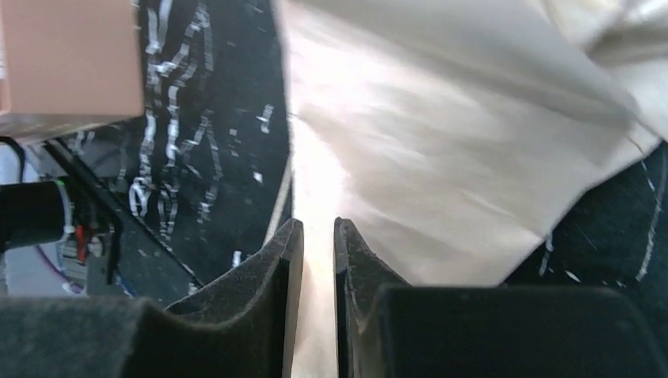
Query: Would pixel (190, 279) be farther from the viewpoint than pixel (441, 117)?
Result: Yep.
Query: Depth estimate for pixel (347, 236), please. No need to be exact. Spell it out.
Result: Twelve centimetres.
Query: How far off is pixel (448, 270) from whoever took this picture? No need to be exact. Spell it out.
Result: Seventeen centimetres.
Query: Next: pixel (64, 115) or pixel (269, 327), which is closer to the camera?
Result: Pixel (269, 327).
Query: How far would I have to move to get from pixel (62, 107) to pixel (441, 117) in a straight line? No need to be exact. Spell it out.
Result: Twenty-seven centimetres.
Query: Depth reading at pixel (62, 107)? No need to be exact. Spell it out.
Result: Thirty centimetres.
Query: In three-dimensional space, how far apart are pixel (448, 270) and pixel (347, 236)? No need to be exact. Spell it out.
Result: Six centimetres.
